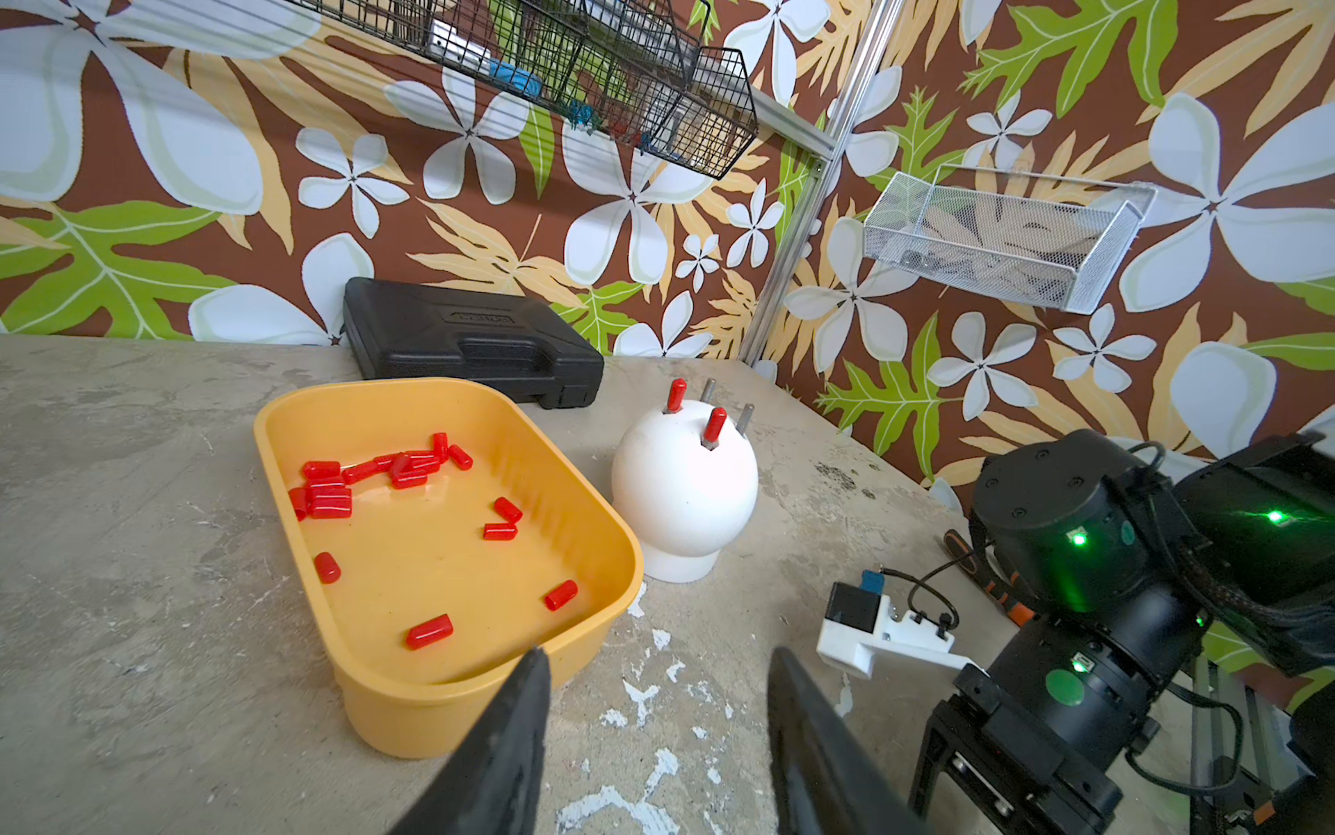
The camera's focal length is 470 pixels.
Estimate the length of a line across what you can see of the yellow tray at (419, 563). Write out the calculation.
True size: about 16.1 cm
Edge pixels: (307, 594), (597, 492)
Size in pixels = sqrt((597 - 307)^2 + (594 - 492)^2) = 307 px
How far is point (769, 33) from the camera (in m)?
0.67
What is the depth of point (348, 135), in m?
0.46
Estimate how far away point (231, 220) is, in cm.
43.6
